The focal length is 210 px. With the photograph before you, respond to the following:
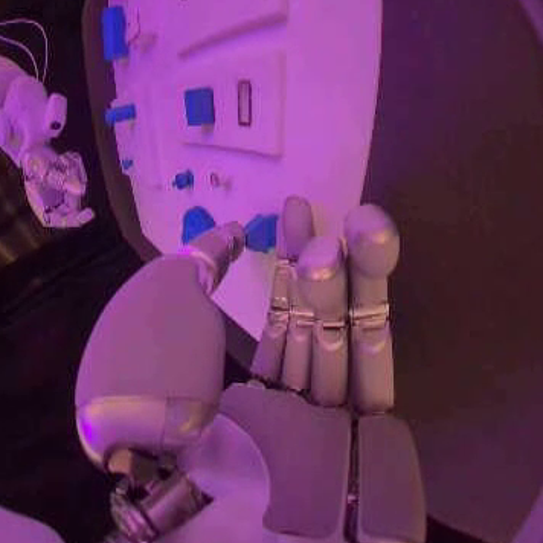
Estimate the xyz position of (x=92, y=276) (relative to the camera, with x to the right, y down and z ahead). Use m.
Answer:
(-1.042, 0.028, 0.914)

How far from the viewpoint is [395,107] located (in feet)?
0.269

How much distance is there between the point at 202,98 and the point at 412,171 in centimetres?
13.9

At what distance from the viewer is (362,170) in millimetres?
105

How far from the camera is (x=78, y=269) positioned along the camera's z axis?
2.954 ft

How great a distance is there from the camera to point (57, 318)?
0.655m

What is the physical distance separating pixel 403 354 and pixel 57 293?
141.0cm

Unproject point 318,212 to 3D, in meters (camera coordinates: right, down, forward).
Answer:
(0.030, -0.030, 0.131)

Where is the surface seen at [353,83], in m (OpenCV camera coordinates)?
(0.045, -0.077, 0.087)

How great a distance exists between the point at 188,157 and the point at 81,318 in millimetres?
1061

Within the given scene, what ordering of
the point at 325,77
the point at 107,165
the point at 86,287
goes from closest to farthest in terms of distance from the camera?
1. the point at 325,77
2. the point at 107,165
3. the point at 86,287

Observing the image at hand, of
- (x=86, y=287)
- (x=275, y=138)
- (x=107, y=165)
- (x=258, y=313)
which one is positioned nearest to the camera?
(x=275, y=138)

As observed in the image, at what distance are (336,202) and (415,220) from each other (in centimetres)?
4.8

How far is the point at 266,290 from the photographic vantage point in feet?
0.646

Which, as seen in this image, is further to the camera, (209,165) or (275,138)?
(209,165)

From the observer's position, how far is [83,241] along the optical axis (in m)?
0.987

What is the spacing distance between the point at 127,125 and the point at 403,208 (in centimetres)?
33.0

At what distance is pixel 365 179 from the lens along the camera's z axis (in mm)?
106

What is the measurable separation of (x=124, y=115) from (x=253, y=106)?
0.187m

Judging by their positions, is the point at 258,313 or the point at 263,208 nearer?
the point at 263,208

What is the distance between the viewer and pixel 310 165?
12.0 cm

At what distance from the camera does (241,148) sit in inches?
5.26

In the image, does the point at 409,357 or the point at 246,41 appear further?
the point at 409,357
